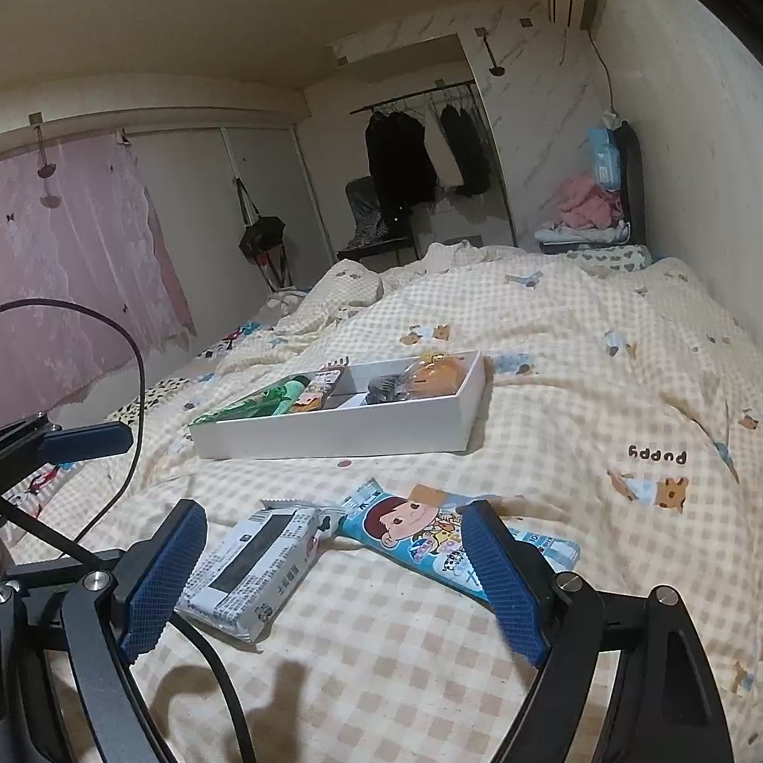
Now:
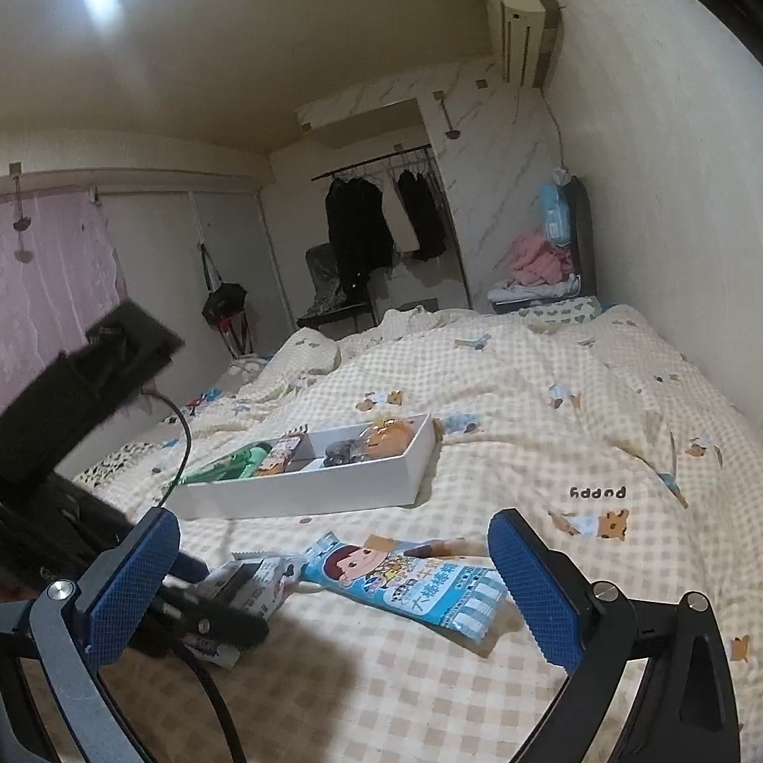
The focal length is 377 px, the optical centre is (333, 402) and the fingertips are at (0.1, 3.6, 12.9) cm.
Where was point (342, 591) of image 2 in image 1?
[384, 552]
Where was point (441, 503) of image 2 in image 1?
[495, 451]
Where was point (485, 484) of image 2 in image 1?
[543, 433]
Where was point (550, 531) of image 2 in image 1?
[608, 493]
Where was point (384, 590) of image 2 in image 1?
[434, 556]
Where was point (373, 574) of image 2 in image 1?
[422, 534]
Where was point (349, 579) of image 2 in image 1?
[393, 538]
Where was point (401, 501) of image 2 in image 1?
[451, 446]
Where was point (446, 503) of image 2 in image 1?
[501, 452]
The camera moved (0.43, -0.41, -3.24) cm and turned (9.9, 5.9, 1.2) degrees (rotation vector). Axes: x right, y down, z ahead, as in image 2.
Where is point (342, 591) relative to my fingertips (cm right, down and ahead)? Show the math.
Same point in image 1: (384, 552)
Lens distortion: too large to triangulate
Depth by eye ≈ 18.9 cm
Right of the camera ≈ 0.5 cm
Down from the camera ≈ 10.4 cm
From the fingertips = (right, down, depth) - fingertips = (0.5, 10.4, 18.9) - (0.1, 3.6, 12.9) = (0.4, 6.8, 6.0) cm
Between the fingers? no
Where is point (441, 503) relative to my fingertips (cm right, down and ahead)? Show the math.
Same point in image 1: (495, 451)
Lens distortion: too large to triangulate
Depth by eye ≈ 26.8 cm
Right of the camera ≈ 8.1 cm
Down from the camera ≈ 7.6 cm
From the fingertips = (right, down, depth) - fingertips = (8.1, 7.6, 26.8) - (0.1, 3.6, 12.9) = (8.0, 4.0, 13.9) cm
Between the fingers? no
